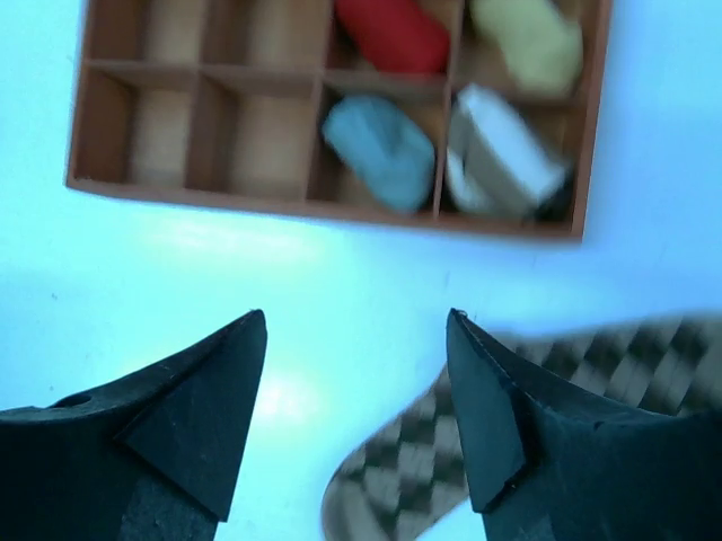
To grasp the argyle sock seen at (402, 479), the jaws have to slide right.
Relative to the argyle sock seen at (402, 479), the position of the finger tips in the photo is higher.
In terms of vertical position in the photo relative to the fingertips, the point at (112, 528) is further down.
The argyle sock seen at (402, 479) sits 31.3cm from the camera.
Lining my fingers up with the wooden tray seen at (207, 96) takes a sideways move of 10.9cm to the left.
